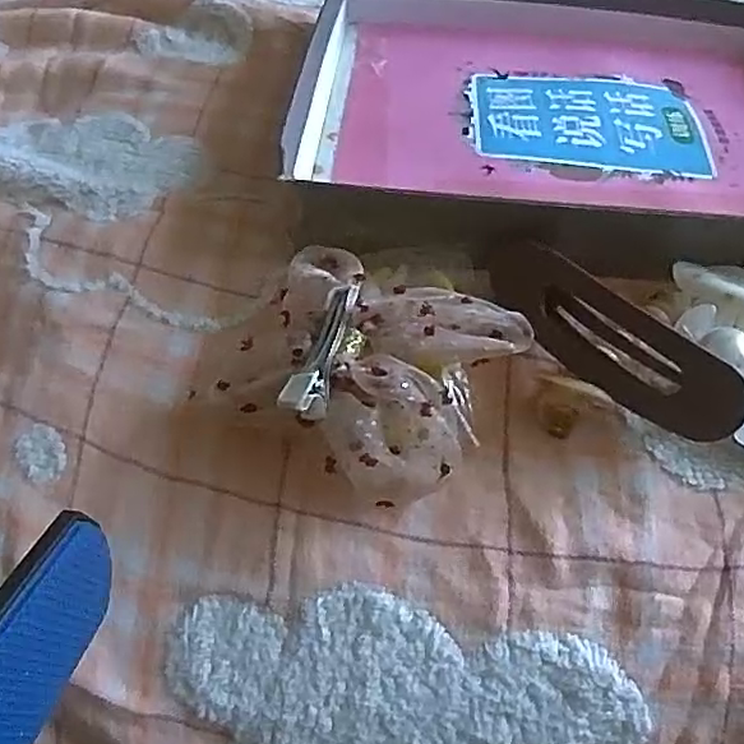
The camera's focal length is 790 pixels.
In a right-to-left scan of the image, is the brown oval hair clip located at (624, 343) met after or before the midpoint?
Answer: Before
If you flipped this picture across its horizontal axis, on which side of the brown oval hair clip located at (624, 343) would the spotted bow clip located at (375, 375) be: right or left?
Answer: Left
